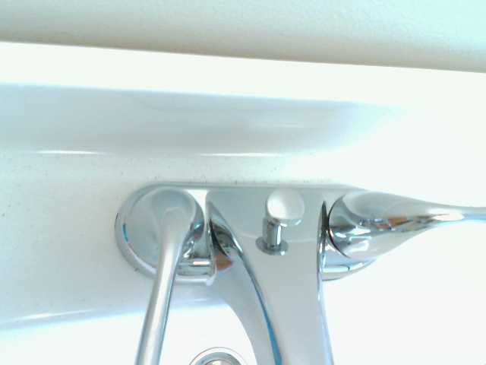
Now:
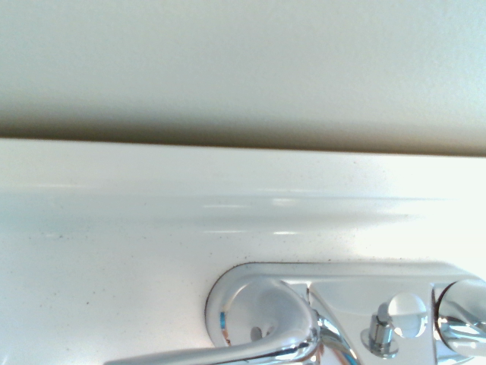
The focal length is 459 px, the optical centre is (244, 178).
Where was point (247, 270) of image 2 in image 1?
[156, 188]
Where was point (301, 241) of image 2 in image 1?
[209, 164]
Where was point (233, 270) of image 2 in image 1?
[144, 188]
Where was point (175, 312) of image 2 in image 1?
[88, 225]
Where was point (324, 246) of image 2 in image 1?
[232, 170]
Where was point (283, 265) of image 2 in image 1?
[192, 185]
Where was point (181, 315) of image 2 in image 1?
[94, 229]
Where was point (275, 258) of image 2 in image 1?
[185, 180]
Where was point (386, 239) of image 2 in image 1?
[290, 165]
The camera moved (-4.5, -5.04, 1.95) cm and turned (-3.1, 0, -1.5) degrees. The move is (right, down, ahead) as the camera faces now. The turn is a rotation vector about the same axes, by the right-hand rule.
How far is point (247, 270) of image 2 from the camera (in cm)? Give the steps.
In image 1: (156, 188)
Lens distortion: small
Corrected for the turn = (156, 188) rotated by (3.1, 0, 1.5) degrees = (156, 161)
Shift in y = 161 - 270 = -109 px
Pixels from centre = 161 - 178 = -17 px
Depth = (focal length · move down - pixels from centre · move ahead) / shift = (459 · (-5.04) - (-17) · 1.95) / (-109) = (-2313.36 - (-33.15)) / (-109) = -2280.21 / (-109) = 20.9 cm
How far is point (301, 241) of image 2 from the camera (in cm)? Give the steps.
In image 1: (209, 164)
Lens distortion: small
Corrected for the turn = (209, 164) rotated by (3.1, 0, 1.5) degrees = (210, 138)
Shift in y = 138 - 241 = -103 px
Pixels from centre = 138 - 178 = -40 px
Depth = (focal length · move down - pixels from centre · move ahead) / shift = (459 · (-5.04) - (-40) · 1.95) / (-103) = (-2313.36 - (-78)) / (-103) = -2235.36 / (-103) = 21.7 cm
